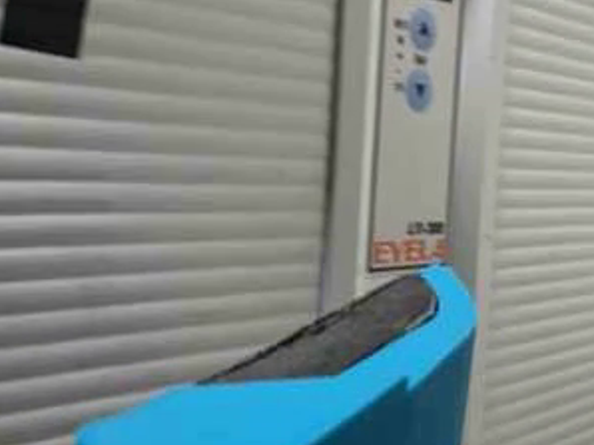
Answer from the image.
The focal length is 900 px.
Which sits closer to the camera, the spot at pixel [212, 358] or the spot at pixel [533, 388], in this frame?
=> the spot at pixel [212, 358]
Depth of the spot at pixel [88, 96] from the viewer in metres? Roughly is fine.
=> 0.20 metres
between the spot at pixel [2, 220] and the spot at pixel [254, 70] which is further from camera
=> the spot at pixel [254, 70]
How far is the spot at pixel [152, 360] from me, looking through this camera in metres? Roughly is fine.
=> 0.22 metres
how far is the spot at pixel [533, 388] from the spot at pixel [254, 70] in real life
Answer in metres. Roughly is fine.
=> 0.17 metres
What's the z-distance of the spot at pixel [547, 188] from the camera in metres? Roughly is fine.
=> 0.33 metres
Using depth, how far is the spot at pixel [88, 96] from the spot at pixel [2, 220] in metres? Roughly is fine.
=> 0.03 metres
